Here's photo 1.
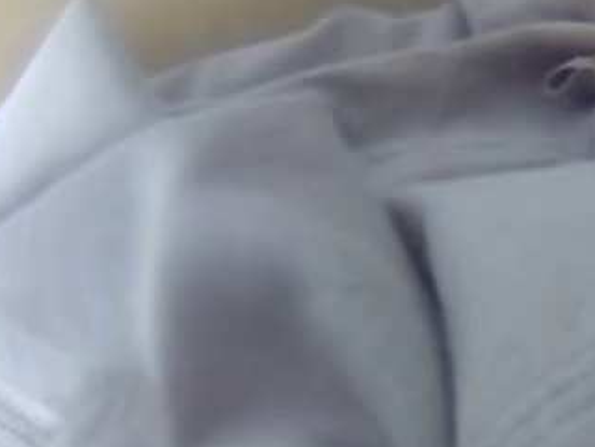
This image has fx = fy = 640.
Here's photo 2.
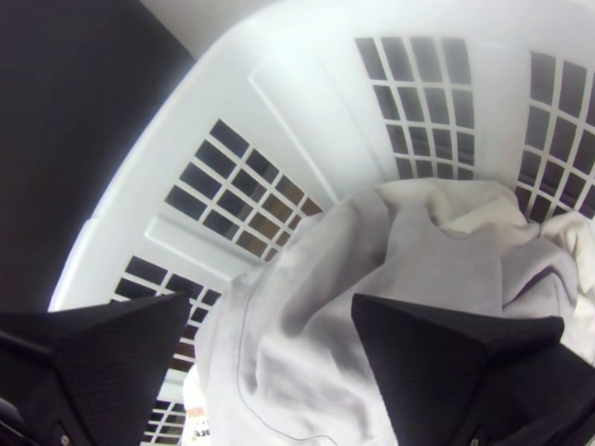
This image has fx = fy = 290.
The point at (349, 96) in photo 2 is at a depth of 23 cm.
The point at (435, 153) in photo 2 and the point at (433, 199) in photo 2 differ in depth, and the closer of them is the point at (433, 199) in photo 2.
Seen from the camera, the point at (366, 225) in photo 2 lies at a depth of 18 cm.
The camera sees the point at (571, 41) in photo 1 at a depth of 24 cm.
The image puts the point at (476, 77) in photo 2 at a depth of 14 cm.
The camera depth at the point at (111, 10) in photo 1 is 27 cm.
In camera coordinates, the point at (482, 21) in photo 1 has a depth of 25 cm.
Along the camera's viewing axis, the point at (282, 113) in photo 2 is 26 cm out.
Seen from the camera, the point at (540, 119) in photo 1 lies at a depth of 24 cm.
